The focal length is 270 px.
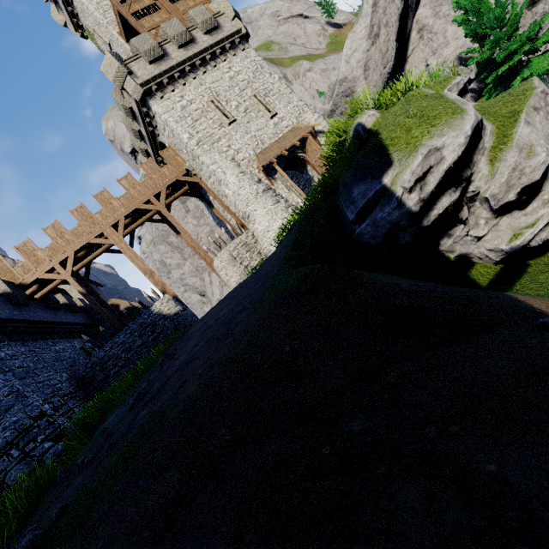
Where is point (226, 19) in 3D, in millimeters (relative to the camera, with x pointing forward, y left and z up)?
(21547, 3804, 20032)

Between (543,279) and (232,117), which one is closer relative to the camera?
(543,279)

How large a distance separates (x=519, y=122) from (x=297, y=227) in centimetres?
550

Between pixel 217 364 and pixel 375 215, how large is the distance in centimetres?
457

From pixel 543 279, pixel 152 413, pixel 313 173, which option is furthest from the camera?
pixel 313 173

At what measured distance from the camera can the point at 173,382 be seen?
226 inches

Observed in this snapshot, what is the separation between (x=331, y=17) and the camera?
4972 cm

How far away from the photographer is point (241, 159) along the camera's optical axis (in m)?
20.0

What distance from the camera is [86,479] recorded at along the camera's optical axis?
14.5 feet

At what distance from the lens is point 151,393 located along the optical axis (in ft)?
21.7

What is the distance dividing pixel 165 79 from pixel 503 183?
22.3 metres

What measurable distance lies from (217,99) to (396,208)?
19985 mm

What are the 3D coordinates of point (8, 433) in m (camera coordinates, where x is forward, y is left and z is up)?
(9.43, 9.15, -5.47)

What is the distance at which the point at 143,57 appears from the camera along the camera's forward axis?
63.1 feet

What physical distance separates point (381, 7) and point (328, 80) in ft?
65.5

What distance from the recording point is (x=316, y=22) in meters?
53.5

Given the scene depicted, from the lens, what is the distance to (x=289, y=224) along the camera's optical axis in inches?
645

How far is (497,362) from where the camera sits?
8.00ft

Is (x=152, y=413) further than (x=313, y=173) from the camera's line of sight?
No

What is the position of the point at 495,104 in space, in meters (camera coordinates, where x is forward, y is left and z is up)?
(6.26, -5.04, 3.88)

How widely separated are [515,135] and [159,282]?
20.0 metres

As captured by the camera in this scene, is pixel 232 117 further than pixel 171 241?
No

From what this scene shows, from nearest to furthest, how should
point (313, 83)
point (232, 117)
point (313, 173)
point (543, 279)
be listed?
1. point (543, 279)
2. point (232, 117)
3. point (313, 173)
4. point (313, 83)
